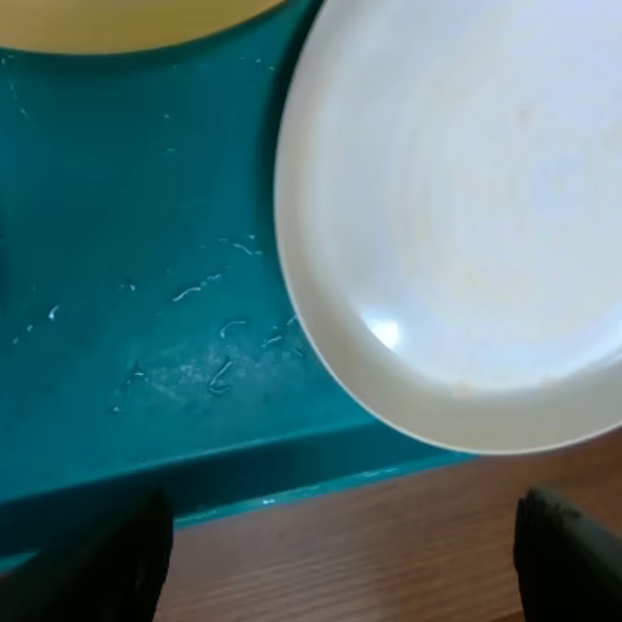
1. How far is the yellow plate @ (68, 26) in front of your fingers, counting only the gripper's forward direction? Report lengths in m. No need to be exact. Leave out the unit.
0.07
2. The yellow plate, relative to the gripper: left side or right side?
left
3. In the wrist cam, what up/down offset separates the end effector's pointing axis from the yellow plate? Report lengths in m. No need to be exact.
up: 0.08
